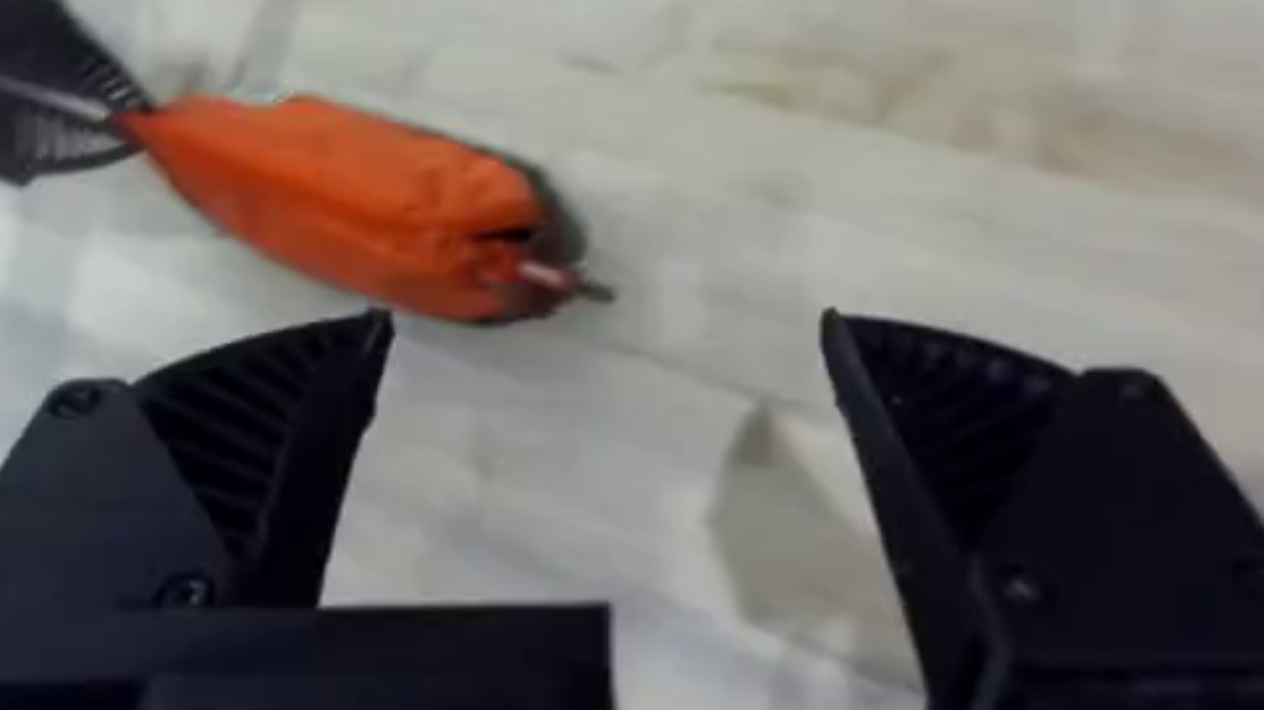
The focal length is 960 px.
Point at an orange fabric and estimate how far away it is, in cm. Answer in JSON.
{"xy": [357, 195], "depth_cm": 41.4}
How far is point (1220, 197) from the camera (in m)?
0.388
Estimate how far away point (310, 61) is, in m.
0.553
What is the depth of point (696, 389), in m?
0.438
